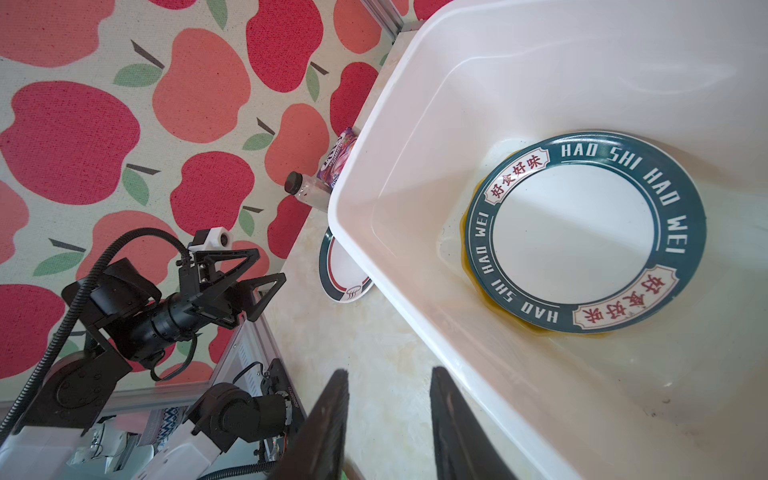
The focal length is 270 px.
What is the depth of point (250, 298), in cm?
36.0
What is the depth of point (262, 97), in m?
0.558
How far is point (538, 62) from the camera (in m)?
0.234
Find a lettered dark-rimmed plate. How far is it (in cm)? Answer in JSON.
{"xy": [585, 231], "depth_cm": 25.3}
